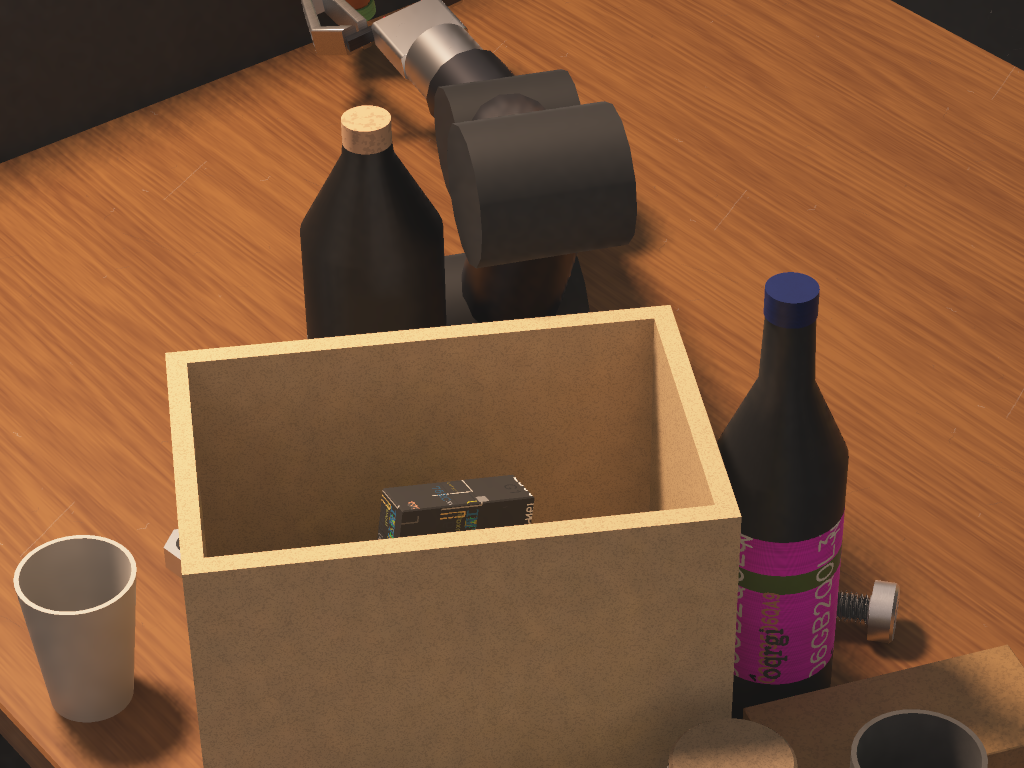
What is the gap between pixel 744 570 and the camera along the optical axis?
1.57 m

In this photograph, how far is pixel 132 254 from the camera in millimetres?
2061

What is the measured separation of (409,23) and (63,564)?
2.080 ft

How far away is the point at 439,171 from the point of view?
2149 millimetres

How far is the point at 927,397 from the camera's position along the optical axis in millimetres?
1906

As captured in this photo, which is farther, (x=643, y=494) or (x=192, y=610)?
(x=643, y=494)

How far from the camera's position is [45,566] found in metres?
1.64

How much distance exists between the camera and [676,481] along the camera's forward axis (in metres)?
1.58

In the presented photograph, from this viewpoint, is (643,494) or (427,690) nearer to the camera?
(427,690)

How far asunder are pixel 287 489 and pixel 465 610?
21.4 centimetres

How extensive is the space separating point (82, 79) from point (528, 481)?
2.271ft

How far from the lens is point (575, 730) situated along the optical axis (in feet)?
5.04

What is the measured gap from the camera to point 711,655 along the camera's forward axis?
1518 millimetres

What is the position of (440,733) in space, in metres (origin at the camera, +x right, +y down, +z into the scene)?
(-0.040, 0.196, 1.523)

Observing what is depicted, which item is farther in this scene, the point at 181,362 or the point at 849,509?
the point at 849,509

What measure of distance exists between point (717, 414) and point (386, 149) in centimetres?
38.4

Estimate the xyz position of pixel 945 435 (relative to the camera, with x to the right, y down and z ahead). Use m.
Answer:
(0.299, 0.035, 1.871)
